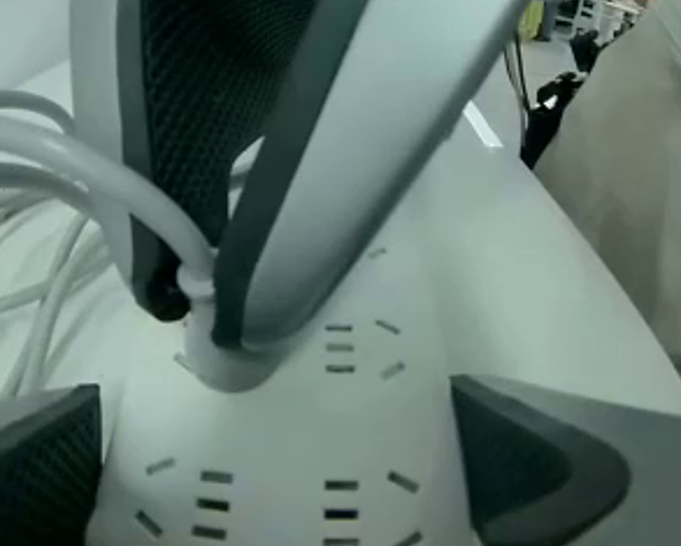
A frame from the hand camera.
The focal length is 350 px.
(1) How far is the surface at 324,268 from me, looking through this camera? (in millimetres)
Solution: about 62 millimetres
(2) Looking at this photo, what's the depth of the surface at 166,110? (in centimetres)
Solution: about 6.8 centimetres
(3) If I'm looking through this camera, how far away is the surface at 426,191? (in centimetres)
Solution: about 19.0 centimetres
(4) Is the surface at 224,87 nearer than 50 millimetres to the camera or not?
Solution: no
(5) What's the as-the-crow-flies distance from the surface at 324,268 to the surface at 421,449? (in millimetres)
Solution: about 42 millimetres
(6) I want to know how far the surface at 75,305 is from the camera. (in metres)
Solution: about 0.124 metres
